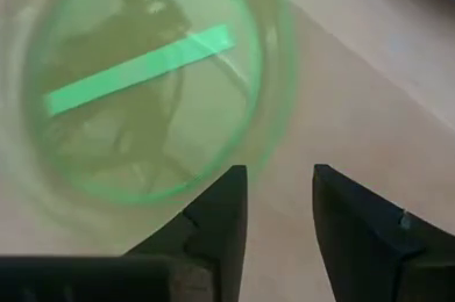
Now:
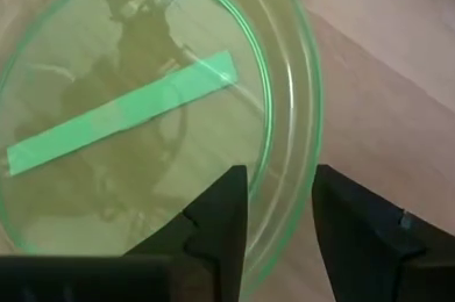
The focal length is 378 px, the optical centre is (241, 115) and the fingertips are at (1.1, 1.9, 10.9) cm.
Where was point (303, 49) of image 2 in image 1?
[281, 26]
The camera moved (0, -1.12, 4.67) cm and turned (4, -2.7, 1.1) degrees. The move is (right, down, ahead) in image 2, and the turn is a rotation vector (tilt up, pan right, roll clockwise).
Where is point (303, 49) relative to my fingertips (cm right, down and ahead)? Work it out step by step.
Match in image 1: (281, 26)
Lens distortion: small
Without the rotation = (281, 26) rotated by (-4, 2.7, -1.1) degrees = (297, 52)
Shift in x = 297 − 303 = -6 px, too small to triangulate
Depth ≈ 11.9 cm
Right of the camera = (x − centre x) × depth / focal length = (303 − 241) × 11.9 / 378 = 2.0 cm
Down from the camera = (y − centre y) × depth / focal length = (49 − 115) × 11.9 / 378 = -2.1 cm
Offset = (right, down, depth) − fingertips = (2.0, -2.1, 11.9) − (1.1, 1.9, 10.9) = (0.9, -4.0, 1.0) cm
Would the fingertips close on that exact spot? no
